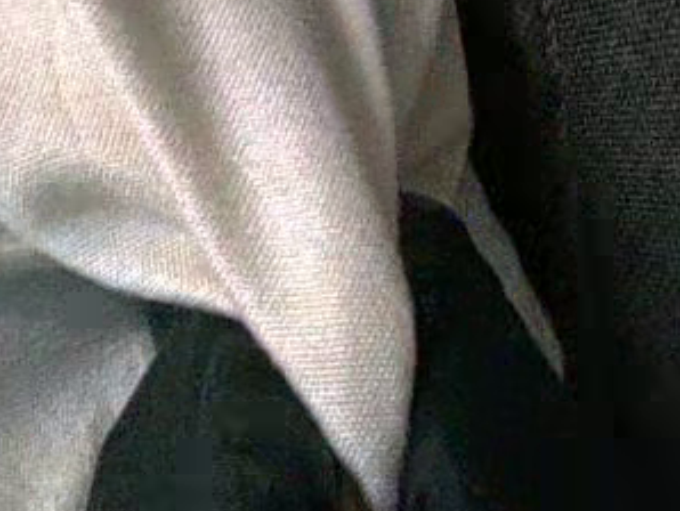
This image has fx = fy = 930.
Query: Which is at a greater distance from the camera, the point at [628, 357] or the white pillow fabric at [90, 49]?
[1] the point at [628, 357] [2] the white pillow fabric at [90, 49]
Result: [1]
